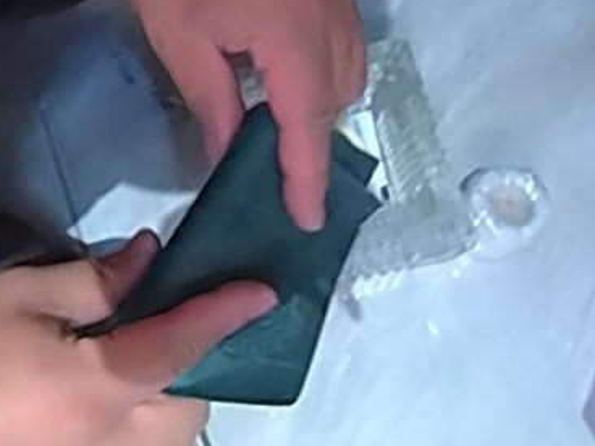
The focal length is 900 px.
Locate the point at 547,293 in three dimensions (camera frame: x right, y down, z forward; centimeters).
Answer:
(15.8, 4.3, 58.9)

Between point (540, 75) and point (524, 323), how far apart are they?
0.182m

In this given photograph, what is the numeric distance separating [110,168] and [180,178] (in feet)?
0.154

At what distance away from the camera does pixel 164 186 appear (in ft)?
1.942

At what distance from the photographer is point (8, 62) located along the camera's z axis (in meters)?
0.600

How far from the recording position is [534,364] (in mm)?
573

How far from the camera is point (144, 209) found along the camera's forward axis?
0.579 meters

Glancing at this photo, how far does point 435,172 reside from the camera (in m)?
0.560

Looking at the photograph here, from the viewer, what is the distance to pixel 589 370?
575mm

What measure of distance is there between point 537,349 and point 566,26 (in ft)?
0.784

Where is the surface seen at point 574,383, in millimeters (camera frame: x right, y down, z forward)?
(168, 96, 572)

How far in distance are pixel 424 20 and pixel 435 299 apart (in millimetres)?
212

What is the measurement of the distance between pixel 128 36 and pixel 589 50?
329mm

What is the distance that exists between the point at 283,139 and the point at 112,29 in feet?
1.010

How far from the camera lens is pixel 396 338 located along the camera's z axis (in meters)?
0.569

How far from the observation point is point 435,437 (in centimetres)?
55.6

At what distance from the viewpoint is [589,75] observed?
64.4cm

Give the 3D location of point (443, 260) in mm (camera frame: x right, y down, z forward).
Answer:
(91, 23, 578)
